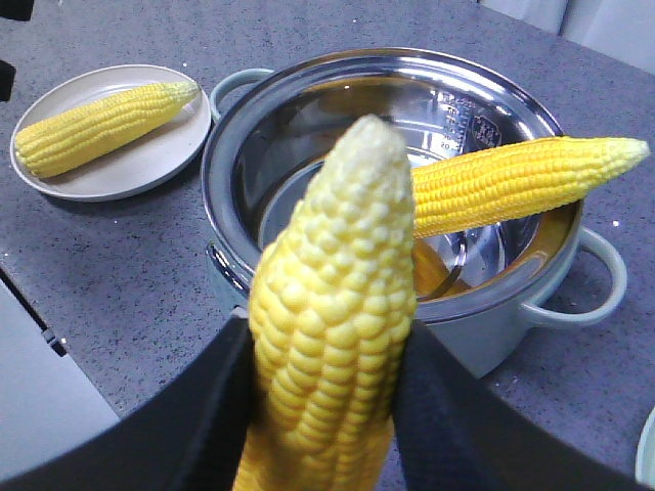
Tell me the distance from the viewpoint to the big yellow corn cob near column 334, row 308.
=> 3.8 inches
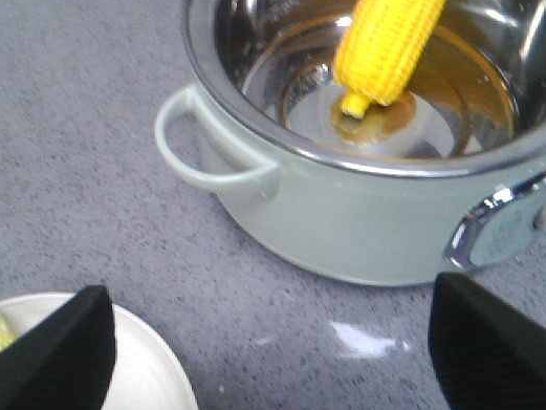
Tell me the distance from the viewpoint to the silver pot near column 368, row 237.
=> 10.7 inches
